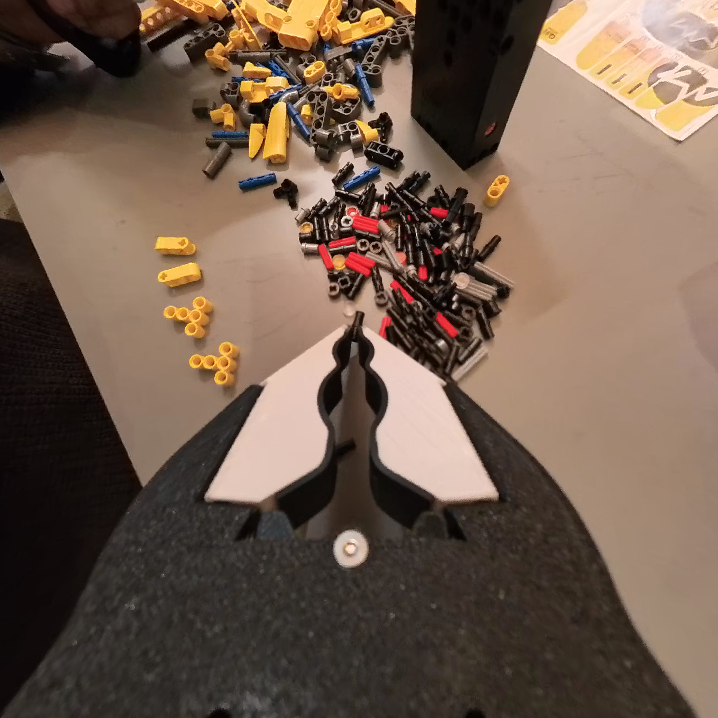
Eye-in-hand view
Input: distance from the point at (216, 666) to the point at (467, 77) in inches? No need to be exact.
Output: 8
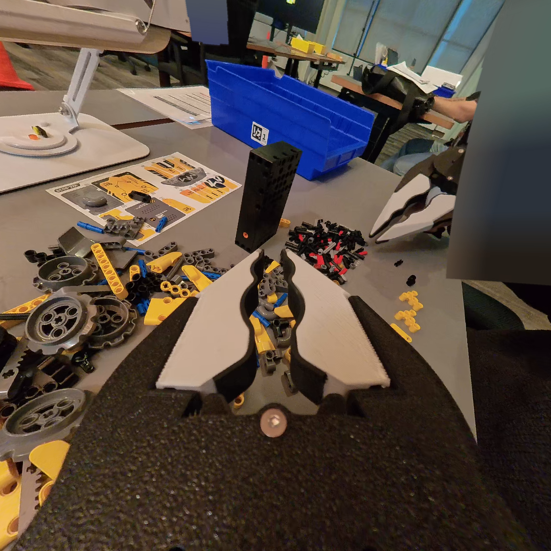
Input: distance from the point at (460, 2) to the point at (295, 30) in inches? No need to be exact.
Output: 122
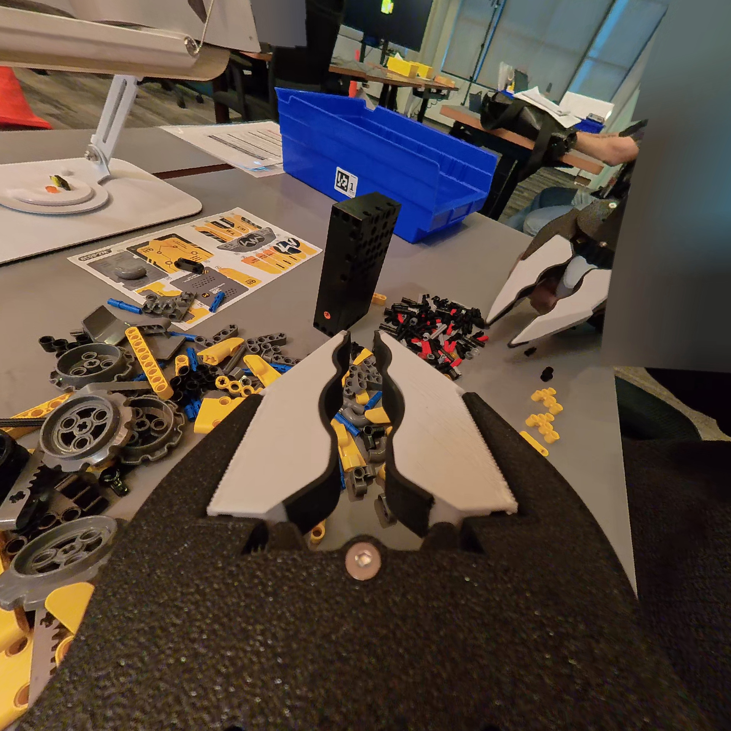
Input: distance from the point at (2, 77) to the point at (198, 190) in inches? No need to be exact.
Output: 102
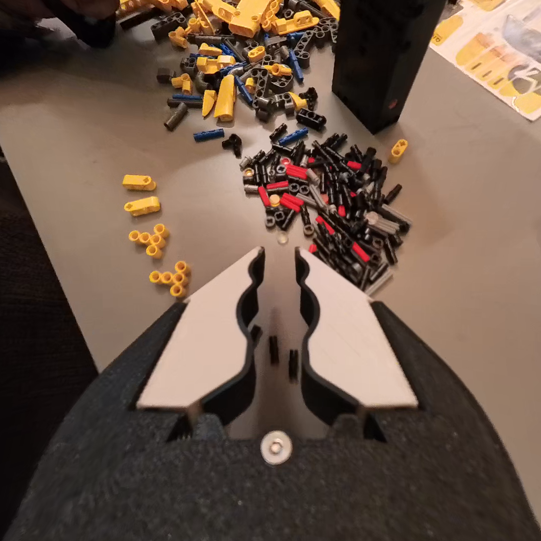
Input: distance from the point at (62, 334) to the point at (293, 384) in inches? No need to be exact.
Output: 7
